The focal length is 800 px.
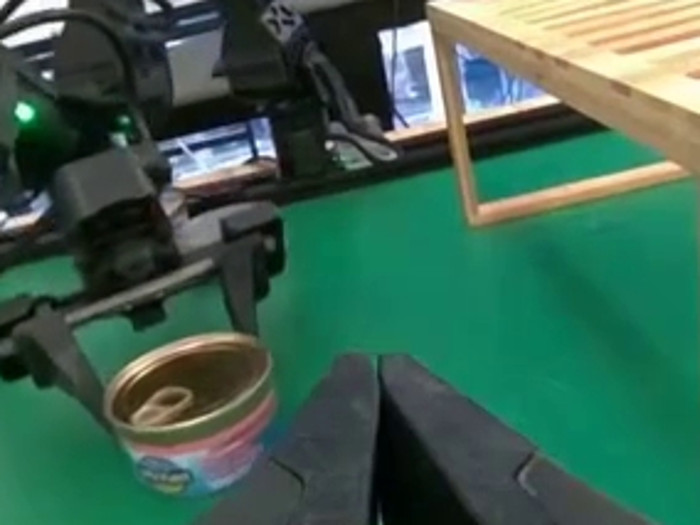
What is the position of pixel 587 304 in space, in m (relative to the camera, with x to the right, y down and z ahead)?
(0.141, 0.025, 0.487)

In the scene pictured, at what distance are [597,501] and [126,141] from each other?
18.35 inches

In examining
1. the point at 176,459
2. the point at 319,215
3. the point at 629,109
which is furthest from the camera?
the point at 319,215

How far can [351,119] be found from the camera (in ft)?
2.643

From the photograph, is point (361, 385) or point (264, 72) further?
point (264, 72)

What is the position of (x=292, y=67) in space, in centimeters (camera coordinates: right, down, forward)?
(-5.2, -17.0, 69.5)

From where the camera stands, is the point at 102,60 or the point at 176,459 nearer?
the point at 176,459

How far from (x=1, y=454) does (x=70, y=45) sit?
0.253 meters

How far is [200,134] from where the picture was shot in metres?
1.304

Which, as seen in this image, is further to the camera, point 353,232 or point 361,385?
point 353,232

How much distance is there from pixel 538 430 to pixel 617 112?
17.5 centimetres

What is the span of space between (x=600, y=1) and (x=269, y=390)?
0.258 metres

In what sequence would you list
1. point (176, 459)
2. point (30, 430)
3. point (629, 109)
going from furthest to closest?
point (30, 430) > point (176, 459) > point (629, 109)

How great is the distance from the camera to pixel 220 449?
37.4cm

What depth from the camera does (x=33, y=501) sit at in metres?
0.401

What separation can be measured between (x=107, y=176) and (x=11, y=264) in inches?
15.99

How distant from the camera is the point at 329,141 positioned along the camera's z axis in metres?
0.817

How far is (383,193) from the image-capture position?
748mm

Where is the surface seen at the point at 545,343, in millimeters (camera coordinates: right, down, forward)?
(108, 45, 454)

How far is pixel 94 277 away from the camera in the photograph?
0.445 metres

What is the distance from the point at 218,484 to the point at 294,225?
1.170 feet

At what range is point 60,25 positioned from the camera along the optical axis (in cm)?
48.9

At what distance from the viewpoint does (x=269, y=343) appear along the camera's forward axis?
516 millimetres
